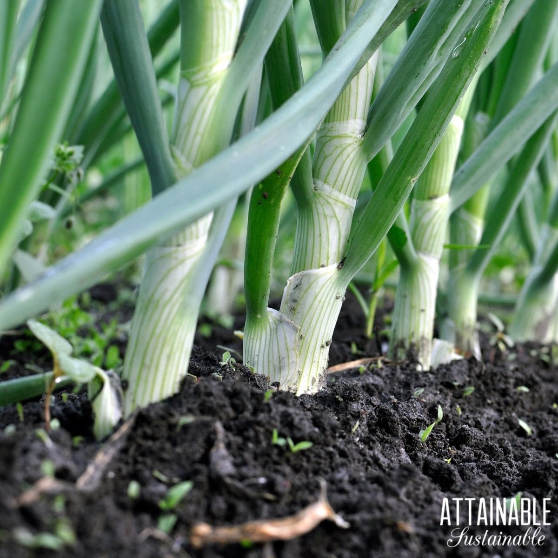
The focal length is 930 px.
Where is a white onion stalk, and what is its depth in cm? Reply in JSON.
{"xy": [316, 250], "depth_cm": 43.2}
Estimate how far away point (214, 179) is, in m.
0.319
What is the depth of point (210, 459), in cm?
34.5
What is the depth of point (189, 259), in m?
0.361
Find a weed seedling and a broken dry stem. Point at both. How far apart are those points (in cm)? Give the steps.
Weed seedling: pixel (289, 442), depth ≈ 36.2 cm
Broken dry stem: pixel (269, 526), depth ≈ 31.6 cm
Gap across the image ≈ 2.2 cm
Depth gap = 36.2 − 31.6 = 4.6 cm
Total distance = √(gap across the image² + depth gap²) = √(2.2² + 4.6²) = 5.1 cm
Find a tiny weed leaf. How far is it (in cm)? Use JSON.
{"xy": [176, 494], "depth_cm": 32.0}
